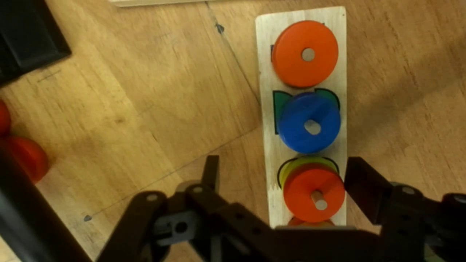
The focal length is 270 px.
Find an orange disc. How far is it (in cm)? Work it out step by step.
Position in the image: (306, 35)
Edges: (273, 64), (337, 43)
Size in the image = sqrt((337 - 273)**2 + (64 - 43)**2) = 67 px
True size ~ 3.7 cm
Depth = focal length * true size / size in the image = 270 * 3.7 / 67 = 14.9 cm
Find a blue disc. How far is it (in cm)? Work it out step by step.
Position in the image: (309, 106)
Edges: (297, 152), (321, 95)
Size in the image = sqrt((321 - 297)**2 + (152 - 95)**2) = 62 px
True size ~ 3.6 cm
Depth = focal length * true size / size in the image = 270 * 3.6 / 62 = 15.7 cm
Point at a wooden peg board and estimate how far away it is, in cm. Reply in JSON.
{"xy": [272, 23], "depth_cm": 15.7}
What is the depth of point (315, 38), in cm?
14.8
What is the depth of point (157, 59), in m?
0.174
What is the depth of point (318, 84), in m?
0.157
